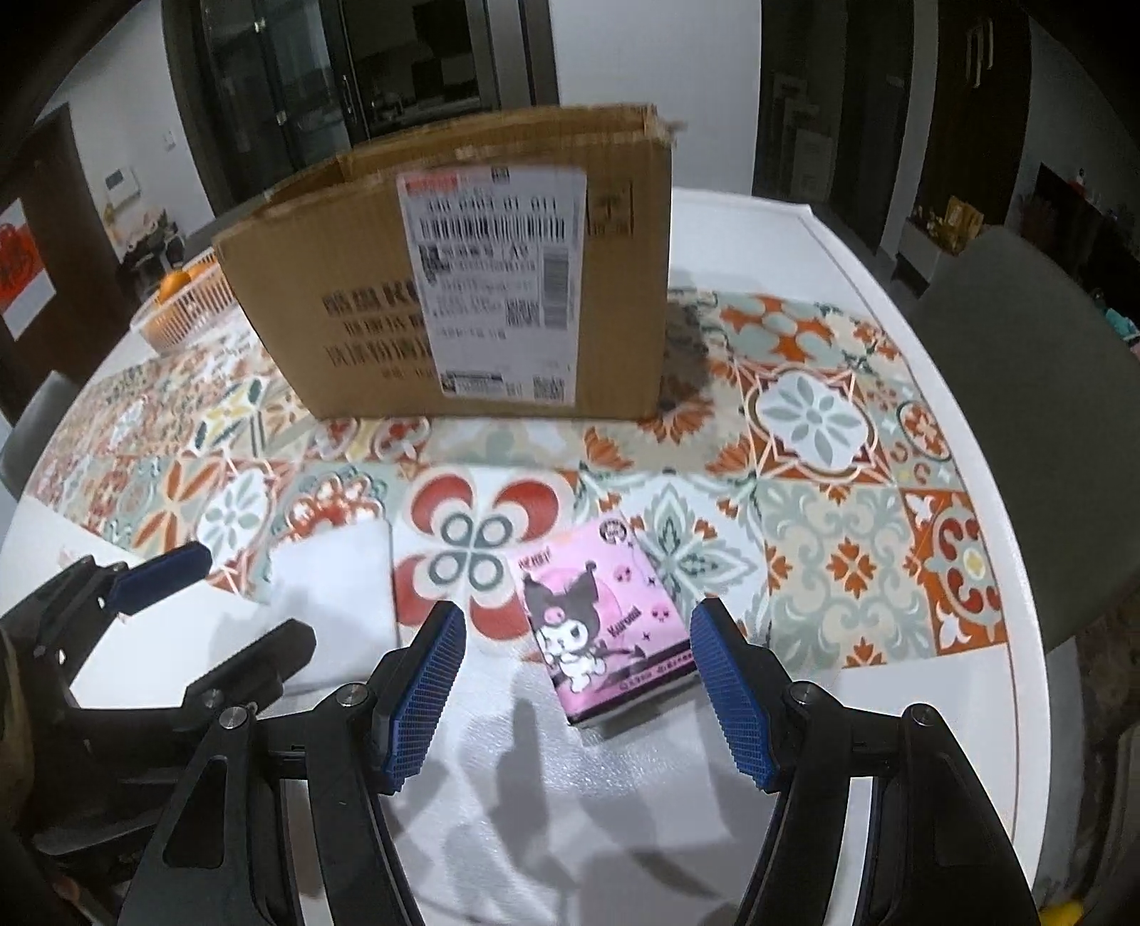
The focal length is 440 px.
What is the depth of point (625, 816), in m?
0.129
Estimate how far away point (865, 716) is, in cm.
6.7
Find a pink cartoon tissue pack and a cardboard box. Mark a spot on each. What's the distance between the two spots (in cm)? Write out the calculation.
Pink cartoon tissue pack: pixel (611, 635), depth: about 14.4 cm
Cardboard box: pixel (322, 271), depth: about 16.1 cm
Gap across the image: about 20.0 cm
Depth gap = 16.1 - 14.4 = 1.7 cm
Distance = sqrt(gap across the image^2 + depth gap^2) = sqrt(20.0^2 + 1.7^2) = 20.1 cm
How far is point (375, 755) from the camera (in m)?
0.063
